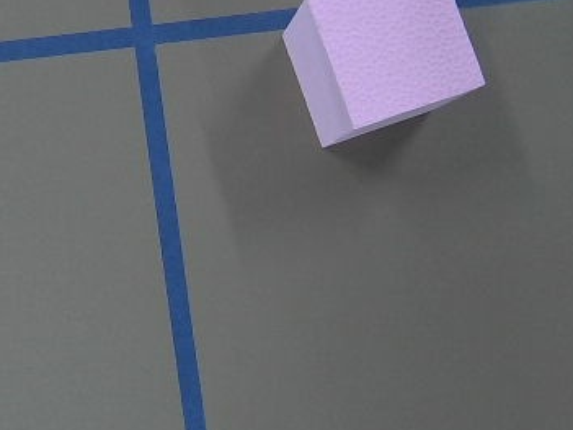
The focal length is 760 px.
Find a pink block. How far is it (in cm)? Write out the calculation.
Pixel: (381, 53)
Edges: (299, 77), (460, 20)
Size in the image = √((460 − 299)² + (77 − 20)²) = 171 px
Actual size ≈ 7.6 cm
Distance = focal length × actual size / size in the image = 760 × 7.6 / 171 = 33.8 cm
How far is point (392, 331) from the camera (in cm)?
37.1
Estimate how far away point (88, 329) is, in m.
0.361
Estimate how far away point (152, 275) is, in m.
0.364
